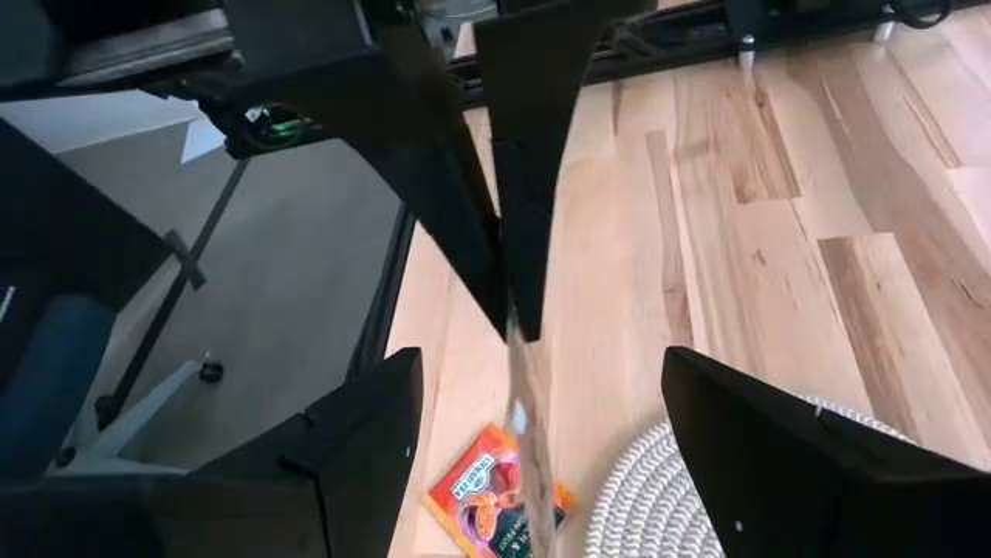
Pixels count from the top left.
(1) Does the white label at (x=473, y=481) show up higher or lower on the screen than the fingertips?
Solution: lower
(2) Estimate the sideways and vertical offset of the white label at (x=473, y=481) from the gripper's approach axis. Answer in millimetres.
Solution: left by 31; down by 173
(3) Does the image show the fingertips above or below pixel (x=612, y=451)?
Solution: above
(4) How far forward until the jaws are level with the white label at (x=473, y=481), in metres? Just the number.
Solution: 0.152
